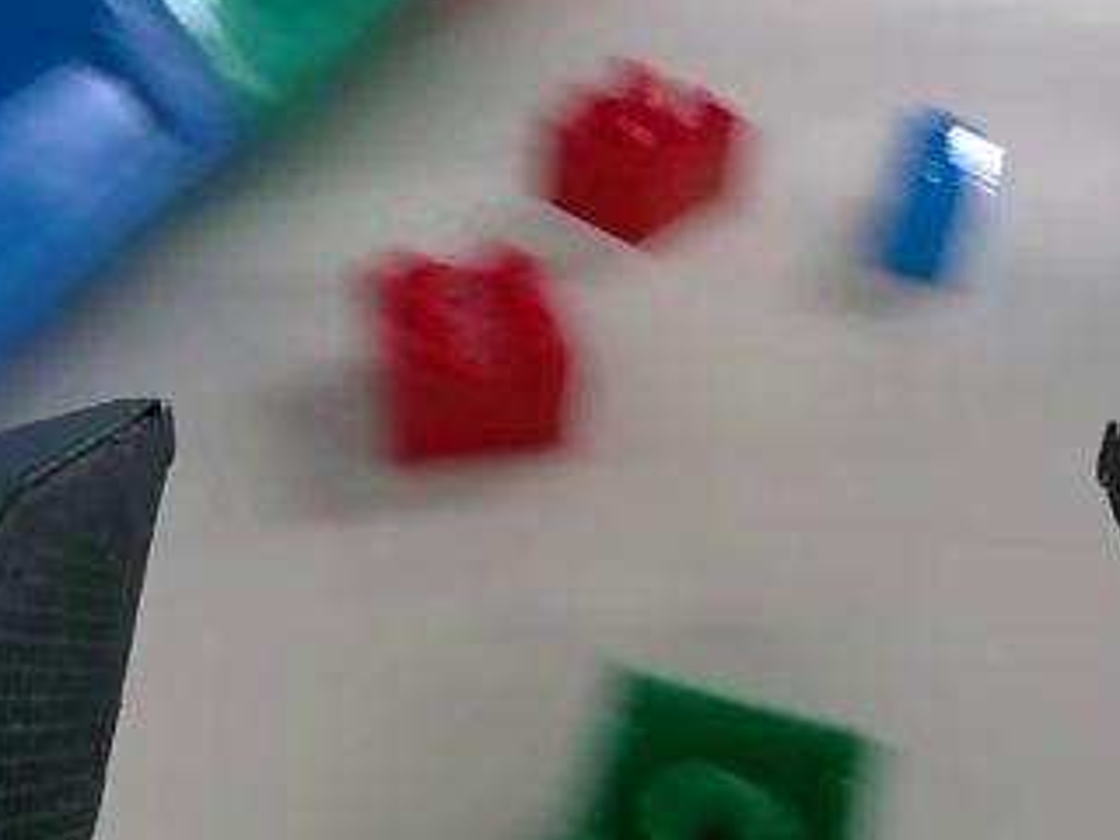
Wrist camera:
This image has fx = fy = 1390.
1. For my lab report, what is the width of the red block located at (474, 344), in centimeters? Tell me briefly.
The span of the red block located at (474, 344) from edge to edge is 2.9 centimeters.
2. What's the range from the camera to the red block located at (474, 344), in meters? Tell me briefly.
The camera is separated from the red block located at (474, 344) by 0.218 meters.
